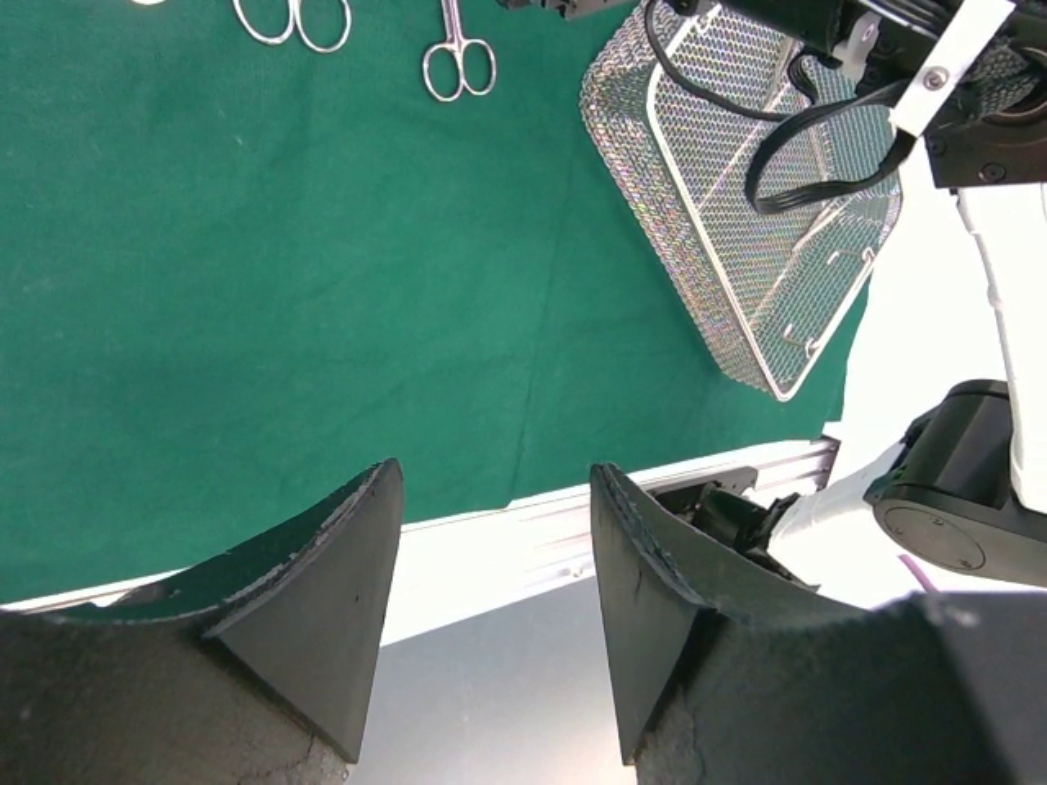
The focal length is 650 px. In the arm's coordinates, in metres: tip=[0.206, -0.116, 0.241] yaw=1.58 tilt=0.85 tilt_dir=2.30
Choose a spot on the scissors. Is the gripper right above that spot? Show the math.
Scissors: at (455, 44)
Going straight down, the gripper lands at: (213, 303)
Error right in the image: about 0.142 m
Error up in the image: about 0.123 m
Image right, in the arm's axes = (cos(yaw), sin(yaw)) = (cos(1.58), sin(1.58)) = (-0.009, 1.000)
Image up, in the arm's axes = (-sin(yaw), cos(yaw)) = (-1.000, -0.009)
Move = error right * image right + error up * image up = 0.142 * (-0.009, 1.000) + 0.123 * (-1.000, -0.009) = (-0.124, 0.141) m
New position = tip + move = (0.206, -0.116) + (-0.124, 0.141) = (0.082, 0.025) m
Length of the move = sqrt((-0.124)^2 + 0.141^2) = 0.188 m
Lined up (within 0.02 m)? 0.188 >= 0.02, so no
